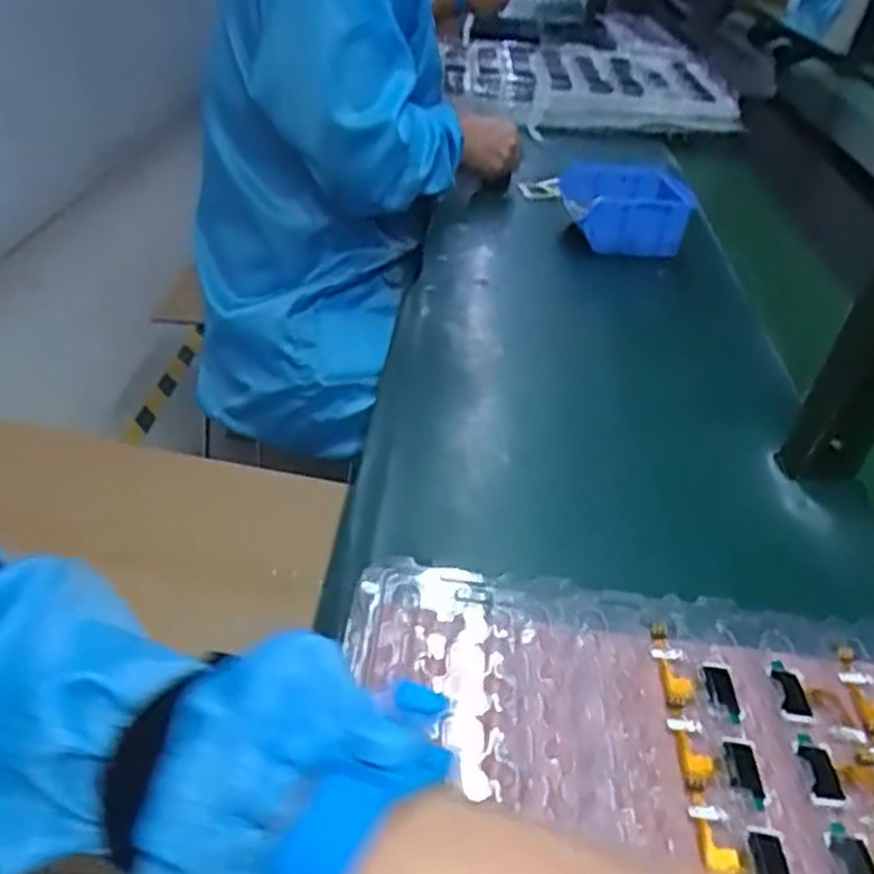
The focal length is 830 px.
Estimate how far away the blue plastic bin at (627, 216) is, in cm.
97.9
